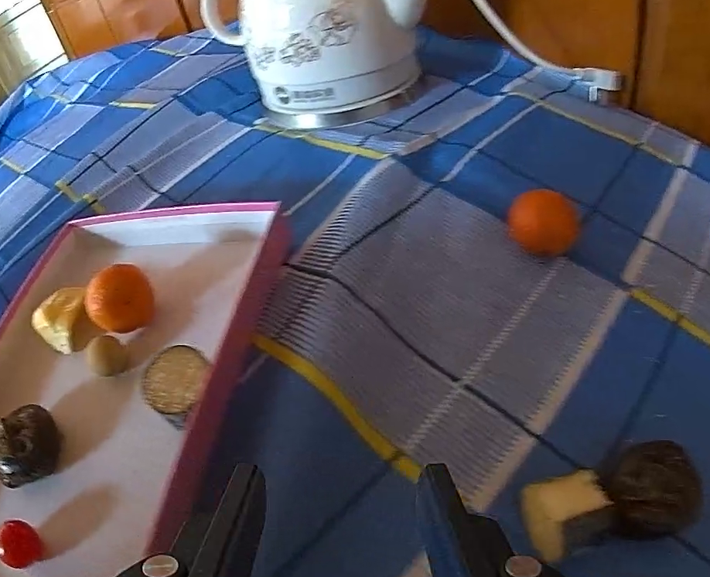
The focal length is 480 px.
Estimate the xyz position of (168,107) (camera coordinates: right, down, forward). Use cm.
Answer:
(-19.9, -20.3, 46.6)

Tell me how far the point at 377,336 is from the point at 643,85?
361 millimetres

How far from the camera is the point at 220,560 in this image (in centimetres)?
7.2

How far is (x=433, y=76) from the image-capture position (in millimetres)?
432

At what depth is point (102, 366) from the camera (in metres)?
0.23

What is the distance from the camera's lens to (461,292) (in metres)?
0.25

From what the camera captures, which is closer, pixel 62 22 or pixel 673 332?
pixel 673 332

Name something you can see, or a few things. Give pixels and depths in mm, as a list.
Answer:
- pink-rimmed white tray [226,350]: 216 mm
- white flowered electric kettle [329,17]: 321 mm

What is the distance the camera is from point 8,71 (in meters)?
2.97

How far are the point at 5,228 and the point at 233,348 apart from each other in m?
0.39

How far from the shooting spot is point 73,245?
1.065 feet

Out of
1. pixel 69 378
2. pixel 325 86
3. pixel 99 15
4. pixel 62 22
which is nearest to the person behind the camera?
pixel 69 378

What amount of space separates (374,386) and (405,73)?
0.952 ft

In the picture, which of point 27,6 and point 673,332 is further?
point 27,6

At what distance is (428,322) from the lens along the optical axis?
0.784 feet

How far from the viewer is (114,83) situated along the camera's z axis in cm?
65.6

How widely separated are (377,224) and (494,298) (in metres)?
0.08

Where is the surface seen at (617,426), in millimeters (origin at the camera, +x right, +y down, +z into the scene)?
(122, 60, 189)
